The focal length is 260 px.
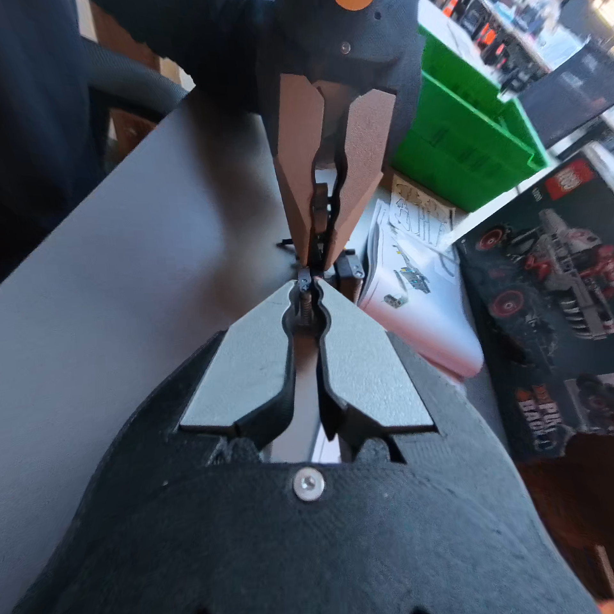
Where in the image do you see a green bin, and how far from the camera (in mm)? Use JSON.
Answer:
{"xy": [465, 133], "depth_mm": 317}

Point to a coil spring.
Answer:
[305,309]

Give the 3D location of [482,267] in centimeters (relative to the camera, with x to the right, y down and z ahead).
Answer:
(20.8, -4.7, 30.5)

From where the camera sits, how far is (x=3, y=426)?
11.9 centimetres

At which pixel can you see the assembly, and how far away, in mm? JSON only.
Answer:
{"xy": [347, 269], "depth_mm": 162}

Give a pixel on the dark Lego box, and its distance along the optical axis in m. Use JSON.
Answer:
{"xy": [548, 282], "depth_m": 0.236}

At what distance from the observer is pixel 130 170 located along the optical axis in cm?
20.3

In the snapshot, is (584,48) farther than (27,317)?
Yes

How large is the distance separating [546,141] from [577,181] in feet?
4.591

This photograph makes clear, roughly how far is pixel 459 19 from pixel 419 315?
6.370 m

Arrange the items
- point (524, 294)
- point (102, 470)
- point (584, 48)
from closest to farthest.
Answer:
point (102, 470) < point (524, 294) < point (584, 48)

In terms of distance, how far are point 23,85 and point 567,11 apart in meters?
6.896

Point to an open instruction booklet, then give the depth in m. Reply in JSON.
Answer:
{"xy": [408, 299], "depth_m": 0.226}

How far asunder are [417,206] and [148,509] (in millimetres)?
403

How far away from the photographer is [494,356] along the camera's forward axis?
10.39 inches

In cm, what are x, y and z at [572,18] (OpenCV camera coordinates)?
(392.3, -425.8, 380.5)

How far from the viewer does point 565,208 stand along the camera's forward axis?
0.240m

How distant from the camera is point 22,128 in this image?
0.543 ft

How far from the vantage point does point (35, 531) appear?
4.31 inches

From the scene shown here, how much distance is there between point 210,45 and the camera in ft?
0.796

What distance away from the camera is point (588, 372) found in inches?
7.71

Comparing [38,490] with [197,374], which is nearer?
[197,374]
